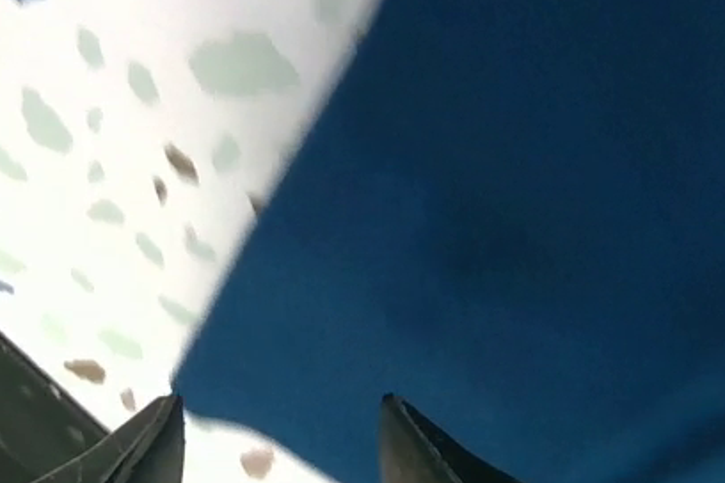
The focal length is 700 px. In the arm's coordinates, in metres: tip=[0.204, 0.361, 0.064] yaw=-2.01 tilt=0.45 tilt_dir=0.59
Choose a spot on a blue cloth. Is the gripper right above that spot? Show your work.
Blue cloth: pixel (549, 222)
Where the gripper would land: (354, 283)
Offset right in the picture ~ 0.044 m
Offset up in the picture ~ 0.029 m
Picture right, in the arm's axes = (cos(yaw), sin(yaw)) = (cos(-2.01), sin(-2.01)) = (-0.425, -0.905)
Picture up, in the arm's axes = (-sin(yaw), cos(yaw)) = (0.905, -0.425)
Move = offset right * picture right + offset up * picture up = 0.044 * (-0.425, -0.905) + 0.029 * (0.905, -0.425) = (0.008, -0.052) m
New position = tip + move = (0.204, 0.361) + (0.008, -0.052) = (0.212, 0.309) m
Distance to move = sqrt(0.008**2 + (-0.052)**2) = 0.053 m
Lined up (within 0.02 m)? 0.053 >= 0.02, so no
